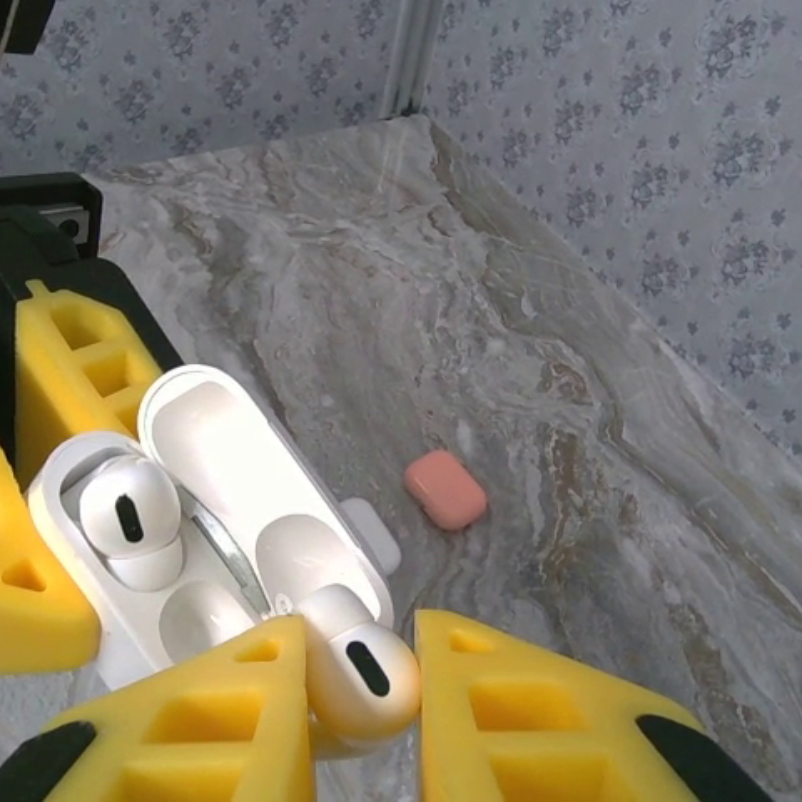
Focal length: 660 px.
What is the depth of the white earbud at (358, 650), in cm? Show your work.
True span: about 2.0 cm
Opposite edges: (351, 592), (371, 743)
Span in the image = sqrt((371 - 351)^2 + (743 - 592)^2) = 152 px
Depth = focal length * true span / span in the image = 660 * 2.0 / 152 = 8.7 cm
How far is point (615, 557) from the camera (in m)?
0.478
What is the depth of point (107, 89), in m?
0.677
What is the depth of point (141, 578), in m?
0.101
